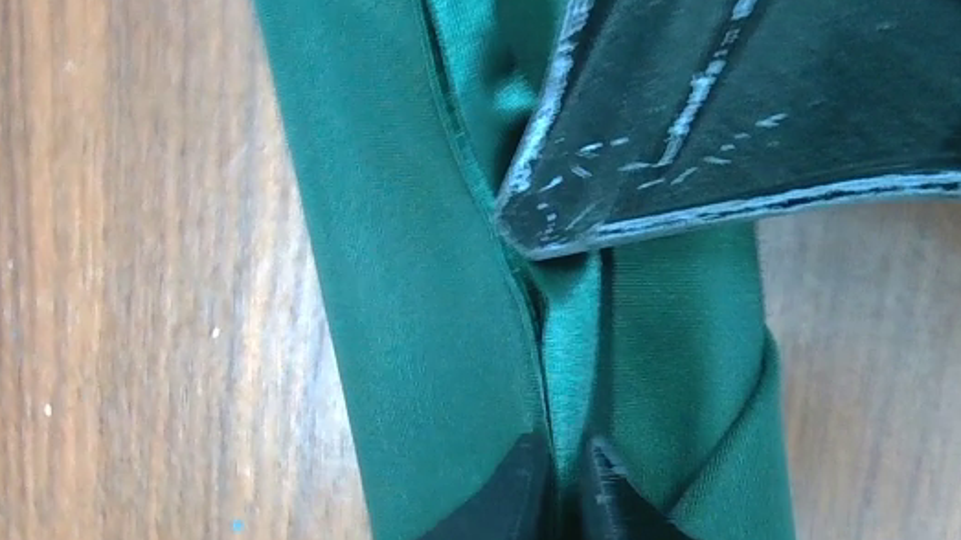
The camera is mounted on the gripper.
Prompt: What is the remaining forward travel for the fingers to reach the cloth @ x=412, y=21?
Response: 60 millimetres

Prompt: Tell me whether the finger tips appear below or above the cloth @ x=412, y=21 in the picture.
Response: Below

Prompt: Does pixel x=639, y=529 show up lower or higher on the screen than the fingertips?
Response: Lower

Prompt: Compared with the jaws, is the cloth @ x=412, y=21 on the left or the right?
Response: Left

